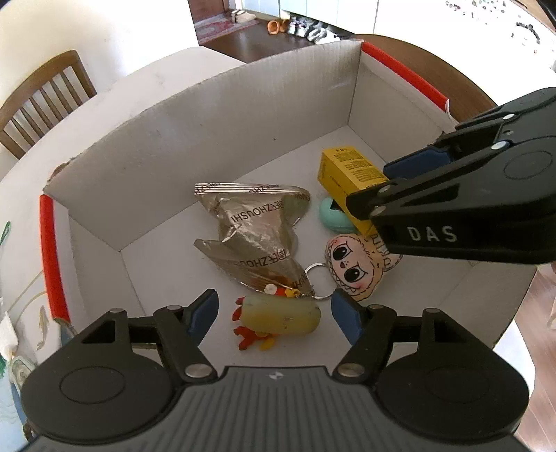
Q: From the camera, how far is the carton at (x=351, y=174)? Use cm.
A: Approximately 16.3 centimeters.
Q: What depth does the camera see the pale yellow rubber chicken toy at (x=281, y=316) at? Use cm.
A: Approximately 15.5 centimeters.
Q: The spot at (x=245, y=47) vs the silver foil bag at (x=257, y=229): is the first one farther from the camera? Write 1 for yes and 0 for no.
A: 1
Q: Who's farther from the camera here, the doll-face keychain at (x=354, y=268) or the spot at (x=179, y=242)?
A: The spot at (x=179, y=242).
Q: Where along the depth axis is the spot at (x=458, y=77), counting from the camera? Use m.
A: Approximately 0.290 meters.
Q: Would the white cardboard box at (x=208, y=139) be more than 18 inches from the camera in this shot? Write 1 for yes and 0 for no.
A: 0
